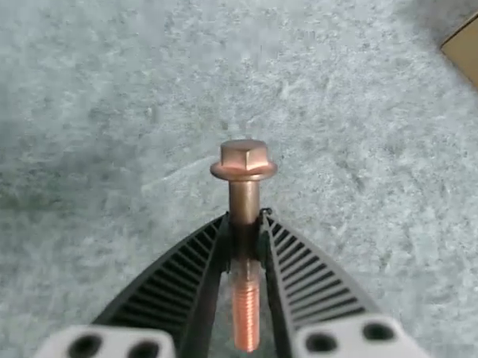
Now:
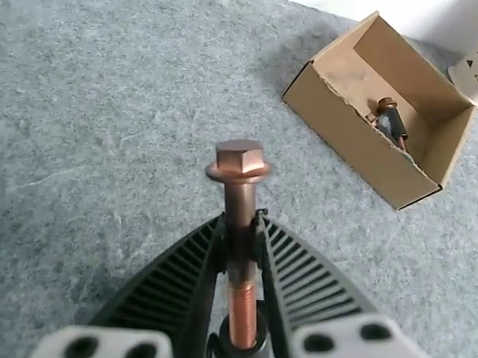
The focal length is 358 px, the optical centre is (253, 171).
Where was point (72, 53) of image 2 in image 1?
[192, 18]
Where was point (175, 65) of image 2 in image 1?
[304, 17]
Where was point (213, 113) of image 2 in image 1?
[350, 79]
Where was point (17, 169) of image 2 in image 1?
[150, 162]
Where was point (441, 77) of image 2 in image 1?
out of view
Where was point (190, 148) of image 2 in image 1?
[323, 126]
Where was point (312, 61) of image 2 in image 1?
out of view
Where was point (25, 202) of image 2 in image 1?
[159, 198]
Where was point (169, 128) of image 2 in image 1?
[298, 103]
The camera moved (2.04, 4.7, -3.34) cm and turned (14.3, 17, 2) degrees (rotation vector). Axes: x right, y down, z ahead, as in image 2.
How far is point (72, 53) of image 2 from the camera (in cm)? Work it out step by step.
Match in image 1: (192, 18)
Lens distortion: small
Without the rotation = (192, 18) rotated by (-14.3, -17, -2) degrees = (78, 110)
Parallax in y = 110 - 53 = 57 px
Pixels from centre = 110 - 171 = -61 px
Depth = (focal length * move down - pixels from centre * move ahead) / parallax = (358 * 4.7 - (-61) * (-3.34)) / 57 = (1682.6 - 203.74) / 57 = 1478.86 / 57 = 25.9 cm
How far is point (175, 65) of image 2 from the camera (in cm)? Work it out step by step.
Match in image 1: (304, 17)
Lens distortion: small
Without the rotation = (304, 17) rotated by (-14.3, -17, -2) degrees = (193, 115)
Parallax in y = 115 - 65 = 50 px
Pixels from centre = 115 - 171 = -56 px
Depth = (focal length * move down - pixels from centre * move ahead) / parallax = (358 * 4.7 - (-56) * (-3.34)) / 50 = (1682.6 - 187.04) / 50 = 1495.56 / 50 = 29.9 cm
